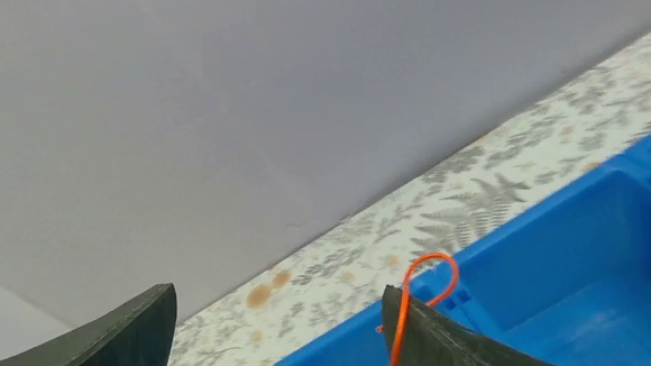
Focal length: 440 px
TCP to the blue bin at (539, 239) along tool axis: 13cm
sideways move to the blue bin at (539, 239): right 19cm
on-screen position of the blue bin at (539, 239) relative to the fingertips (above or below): above
